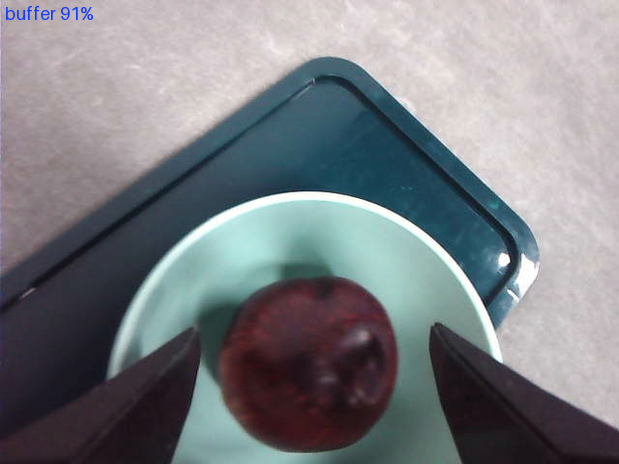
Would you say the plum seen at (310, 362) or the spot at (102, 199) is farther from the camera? spot at (102, 199)
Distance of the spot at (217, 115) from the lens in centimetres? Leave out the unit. 22.3
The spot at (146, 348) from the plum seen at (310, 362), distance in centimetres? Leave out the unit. 5.1
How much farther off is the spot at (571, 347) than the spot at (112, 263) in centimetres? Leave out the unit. 3.3
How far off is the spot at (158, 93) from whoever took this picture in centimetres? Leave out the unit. 22.0
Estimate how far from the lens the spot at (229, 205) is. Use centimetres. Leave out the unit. 20.6
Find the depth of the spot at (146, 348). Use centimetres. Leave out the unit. 13.6
